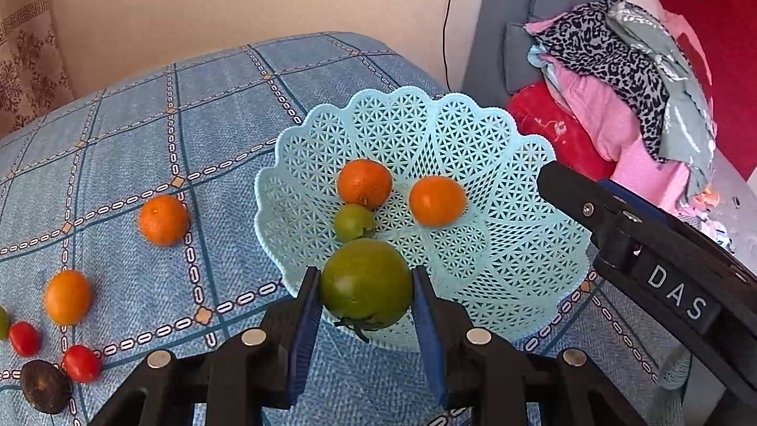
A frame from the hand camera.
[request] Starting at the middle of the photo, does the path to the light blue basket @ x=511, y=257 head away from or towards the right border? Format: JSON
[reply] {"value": "towards"}
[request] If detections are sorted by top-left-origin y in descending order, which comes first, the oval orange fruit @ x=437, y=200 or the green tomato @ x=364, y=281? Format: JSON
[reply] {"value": "the green tomato"}
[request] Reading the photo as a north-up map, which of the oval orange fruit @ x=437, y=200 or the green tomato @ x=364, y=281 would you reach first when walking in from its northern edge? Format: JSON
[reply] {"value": "the oval orange fruit"}
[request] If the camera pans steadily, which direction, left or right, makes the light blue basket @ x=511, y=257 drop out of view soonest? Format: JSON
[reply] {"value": "left"}
